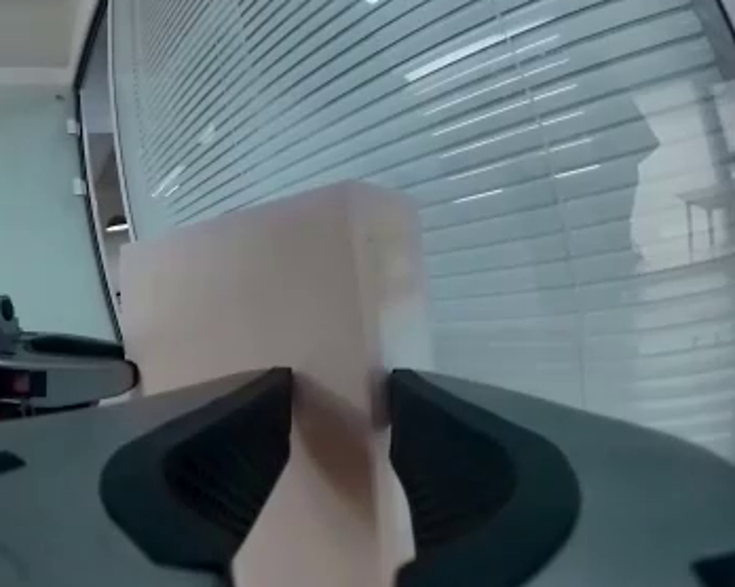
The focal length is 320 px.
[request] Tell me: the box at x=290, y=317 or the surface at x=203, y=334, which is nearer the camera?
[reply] the box at x=290, y=317
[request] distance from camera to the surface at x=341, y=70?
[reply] about 28.8 cm
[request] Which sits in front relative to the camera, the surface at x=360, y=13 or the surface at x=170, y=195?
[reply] the surface at x=360, y=13
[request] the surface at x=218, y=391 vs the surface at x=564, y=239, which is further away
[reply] the surface at x=564, y=239
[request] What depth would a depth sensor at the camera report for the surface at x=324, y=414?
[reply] about 11.8 cm
